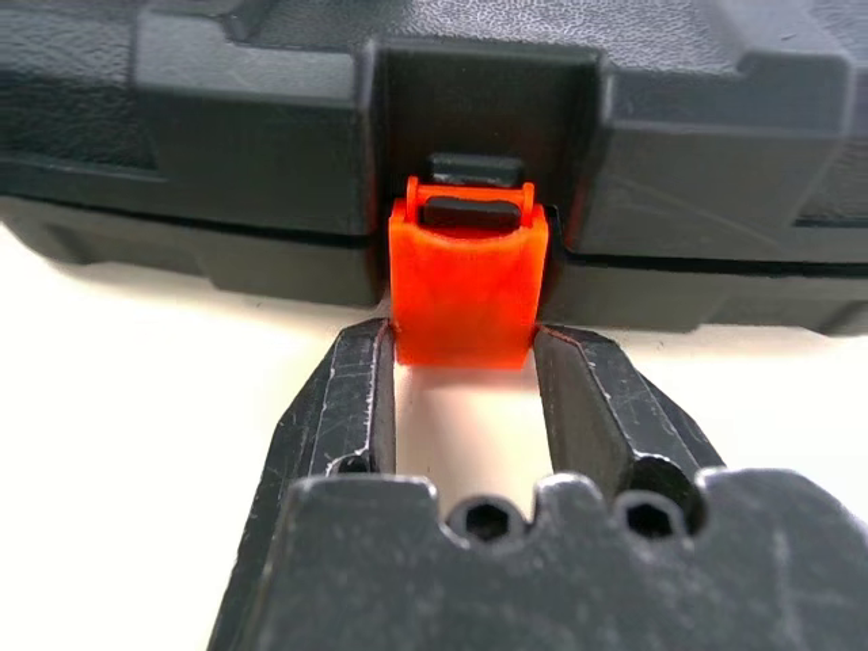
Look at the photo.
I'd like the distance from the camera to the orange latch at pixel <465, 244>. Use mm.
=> 89 mm or so.
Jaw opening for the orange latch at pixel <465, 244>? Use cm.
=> 2.6 cm
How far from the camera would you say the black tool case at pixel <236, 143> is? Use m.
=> It's about 0.084 m away.
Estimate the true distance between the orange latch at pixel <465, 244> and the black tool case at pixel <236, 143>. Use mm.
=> I get 40 mm.
